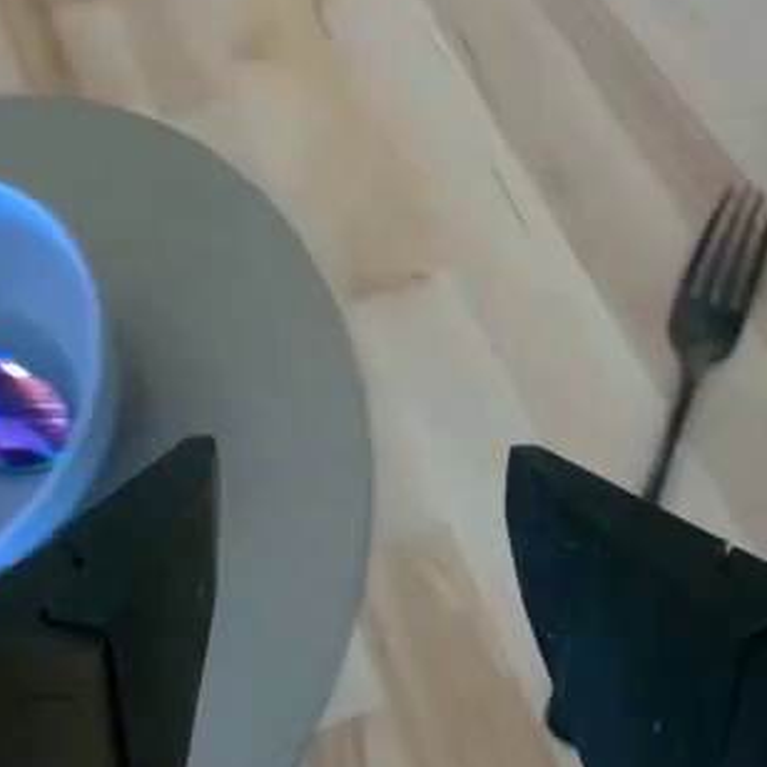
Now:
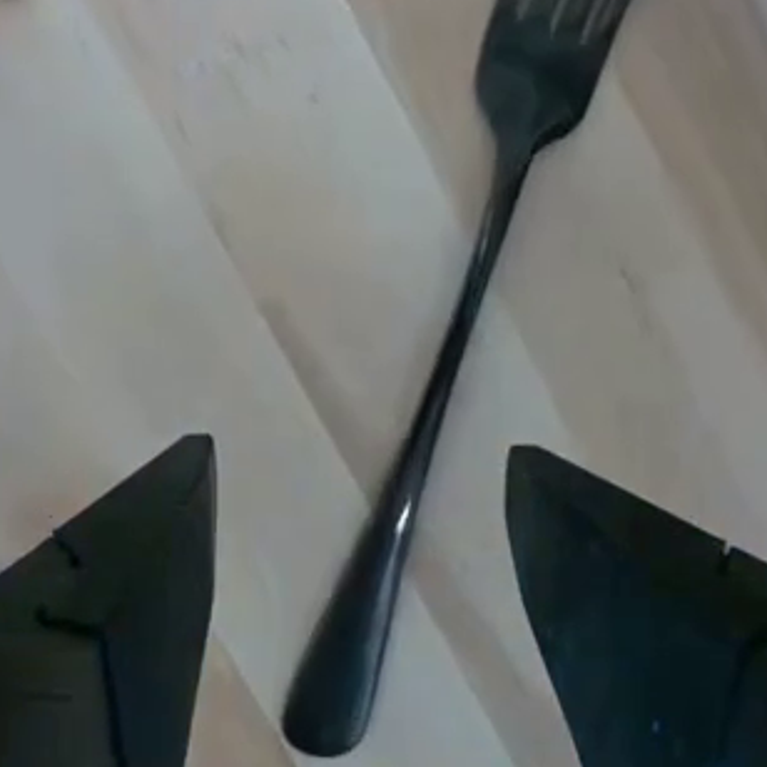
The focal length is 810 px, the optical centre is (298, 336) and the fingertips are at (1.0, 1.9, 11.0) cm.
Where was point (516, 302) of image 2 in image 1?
[701, 448]
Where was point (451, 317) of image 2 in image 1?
[658, 452]
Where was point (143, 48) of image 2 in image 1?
[484, 307]
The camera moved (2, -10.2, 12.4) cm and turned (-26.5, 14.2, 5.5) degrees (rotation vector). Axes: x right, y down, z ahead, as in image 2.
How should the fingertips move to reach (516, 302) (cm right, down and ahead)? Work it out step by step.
In image 1: (701, 448)
Lens distortion: small
With the camera's turn undone = (701, 448) rotated by (26.5, -14.2, -5.5) degrees = (476, 39)
Shift in y = 39 − 302 = -263 px
Pixels from centre = 39 − 336 = -297 px
Depth = (focal length × move down − pixels from centre × move ahead) ÷ shift = (810 × (-10.2) − (-297) × 12.4) ÷ (-263) = (-8262 − (-3682.8)) ÷ (-263) = -4579.2 ÷ (-263) = 17.4 cm
Right of the camera = (x − centre x) × depth ÷ focal length = (516 − 298) × 17.4 ÷ 810 = 4.7 cm
Down from the camera = (y − centre y) × depth ÷ focal length = (302 − 336) × 17.4 ÷ 810 = -0.7 cm
Offset = (right, down, depth) − fingertips = (4.7, -0.7, 17.4) − (1.0, 1.9, 11.0) = (3.7, -2.6, 6.4) cm
If I closed now, would that point be between the fingertips? no
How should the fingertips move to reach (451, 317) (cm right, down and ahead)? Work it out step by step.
In image 1: (658, 452)
Lens distortion: small
With the camera's turn undone = (658, 452) rotated by (26.5, -14.2, -5.5) degrees = (437, 46)
Shift in y = 46 − 317 = -271 px
Pixels from centre = 46 − 336 = -290 px
Depth = (focal length × move down − pixels from centre × move ahead) ÷ shift = (810 × (-10.2) − (-290) × 12.4) ÷ (-271) = (-8262 − (-3596)) ÷ (-271) = -4666 ÷ (-271) = 17.2 cm
Right of the camera = (x − centre x) × depth ÷ focal length = (451 − 298) × 17.2 ÷ 810 = 3.2 cm
Down from the camera = (y − centre y) × depth ÷ focal length = (317 − 336) × 17.2 ÷ 810 = -0.4 cm
Offset = (right, down, depth) − fingertips = (3.2, -0.4, 17.2) − (1.0, 1.9, 11.0) = (2.2, -2.3, 6.2) cm
If I closed now, would that point be between the fingertips? no
